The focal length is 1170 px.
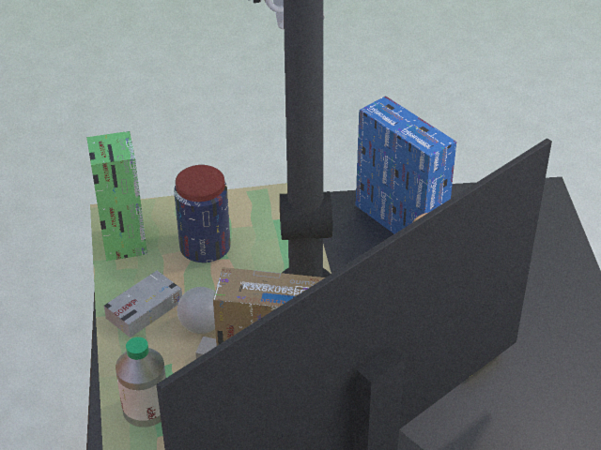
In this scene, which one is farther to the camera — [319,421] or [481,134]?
[481,134]

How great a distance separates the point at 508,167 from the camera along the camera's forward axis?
1360 mm

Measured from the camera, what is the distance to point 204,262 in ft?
6.186

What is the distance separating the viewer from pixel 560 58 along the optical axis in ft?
13.125

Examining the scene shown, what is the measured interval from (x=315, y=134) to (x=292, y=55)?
0.413 feet

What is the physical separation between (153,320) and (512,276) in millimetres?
579

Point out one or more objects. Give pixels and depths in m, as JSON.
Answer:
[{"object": "jar", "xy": [202, 213], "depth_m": 1.815}]

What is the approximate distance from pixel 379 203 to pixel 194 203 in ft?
1.062

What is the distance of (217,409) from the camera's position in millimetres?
1201

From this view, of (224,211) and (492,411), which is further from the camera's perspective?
(224,211)

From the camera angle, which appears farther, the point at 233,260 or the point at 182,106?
the point at 182,106

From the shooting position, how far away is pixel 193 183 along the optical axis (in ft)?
5.960

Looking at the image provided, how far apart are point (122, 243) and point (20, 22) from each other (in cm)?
253.0

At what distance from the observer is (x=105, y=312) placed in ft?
5.880

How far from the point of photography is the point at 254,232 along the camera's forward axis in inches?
76.70

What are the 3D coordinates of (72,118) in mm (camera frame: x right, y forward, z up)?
(-732, 3757, 343)

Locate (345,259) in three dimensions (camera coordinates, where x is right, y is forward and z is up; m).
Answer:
(0.073, 1.903, -0.056)

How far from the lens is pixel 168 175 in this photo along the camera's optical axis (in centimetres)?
354.0
